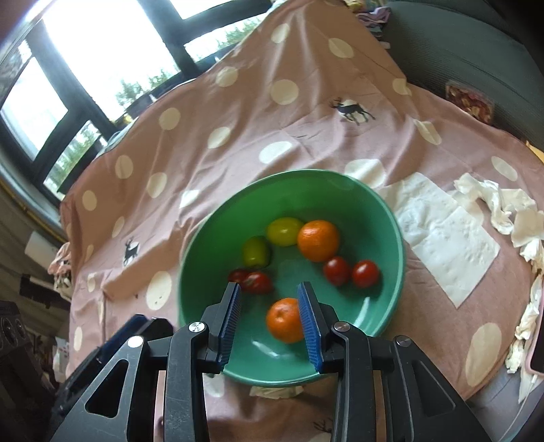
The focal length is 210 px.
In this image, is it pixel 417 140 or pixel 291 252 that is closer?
pixel 291 252

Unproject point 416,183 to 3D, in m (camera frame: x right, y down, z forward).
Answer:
(0.202, -0.056, 0.241)

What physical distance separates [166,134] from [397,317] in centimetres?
62.0

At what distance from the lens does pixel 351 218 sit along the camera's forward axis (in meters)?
0.209

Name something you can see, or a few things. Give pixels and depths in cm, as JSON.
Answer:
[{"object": "green bowl", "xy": [306, 177], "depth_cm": 21.9}]

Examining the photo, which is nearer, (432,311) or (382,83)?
(432,311)

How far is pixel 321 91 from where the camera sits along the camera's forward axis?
0.405 m

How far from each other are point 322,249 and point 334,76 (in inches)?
16.54

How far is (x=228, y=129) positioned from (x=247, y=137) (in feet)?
0.203

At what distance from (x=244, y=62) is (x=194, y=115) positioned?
0.662ft

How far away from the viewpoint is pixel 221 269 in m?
0.237

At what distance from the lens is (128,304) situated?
31.1 cm

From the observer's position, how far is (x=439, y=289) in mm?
155

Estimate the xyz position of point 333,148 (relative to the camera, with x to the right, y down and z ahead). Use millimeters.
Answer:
(103, -125, 332)

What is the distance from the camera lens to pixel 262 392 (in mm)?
138

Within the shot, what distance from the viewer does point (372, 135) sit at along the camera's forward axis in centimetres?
33.8

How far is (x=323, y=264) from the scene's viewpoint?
22.2cm

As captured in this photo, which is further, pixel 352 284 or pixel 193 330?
pixel 352 284
